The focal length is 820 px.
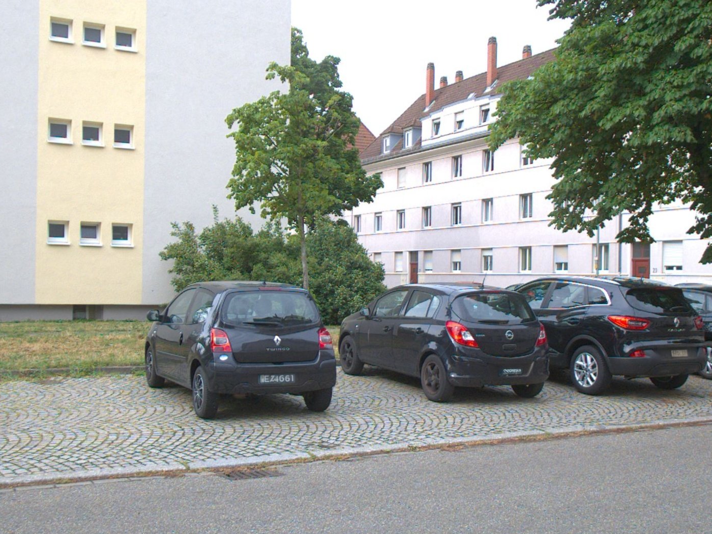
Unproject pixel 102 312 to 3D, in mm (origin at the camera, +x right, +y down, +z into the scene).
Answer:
(-7495, 1268, 24083)

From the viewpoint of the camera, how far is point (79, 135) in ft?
77.0

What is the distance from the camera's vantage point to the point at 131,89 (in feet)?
79.4

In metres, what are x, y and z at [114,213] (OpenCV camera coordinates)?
(-7.10, -1.49, 23.93)

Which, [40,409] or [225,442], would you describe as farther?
[40,409]

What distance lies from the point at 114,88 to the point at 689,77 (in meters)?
15.9

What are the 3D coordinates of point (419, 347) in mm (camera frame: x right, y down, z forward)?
(859, 1041, 11167)

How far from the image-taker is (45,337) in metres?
17.4

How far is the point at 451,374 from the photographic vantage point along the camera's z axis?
10.6 meters

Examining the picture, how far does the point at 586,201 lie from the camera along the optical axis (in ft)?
64.4

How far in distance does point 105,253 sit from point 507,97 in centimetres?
1221

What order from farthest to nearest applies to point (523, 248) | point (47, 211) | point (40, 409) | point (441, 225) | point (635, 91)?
1. point (441, 225)
2. point (523, 248)
3. point (47, 211)
4. point (635, 91)
5. point (40, 409)

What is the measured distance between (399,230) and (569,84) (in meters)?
45.1

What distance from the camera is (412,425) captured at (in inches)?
362

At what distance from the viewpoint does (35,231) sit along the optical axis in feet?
75.1

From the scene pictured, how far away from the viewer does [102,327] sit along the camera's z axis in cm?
2141

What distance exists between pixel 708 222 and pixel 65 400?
14501 mm

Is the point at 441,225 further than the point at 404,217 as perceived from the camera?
No

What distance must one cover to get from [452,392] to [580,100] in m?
7.98

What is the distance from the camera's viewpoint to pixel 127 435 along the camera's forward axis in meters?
8.34

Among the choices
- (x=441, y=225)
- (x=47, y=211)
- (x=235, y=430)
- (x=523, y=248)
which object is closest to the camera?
(x=235, y=430)

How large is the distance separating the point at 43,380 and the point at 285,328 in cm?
435

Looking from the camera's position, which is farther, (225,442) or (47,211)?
(47,211)
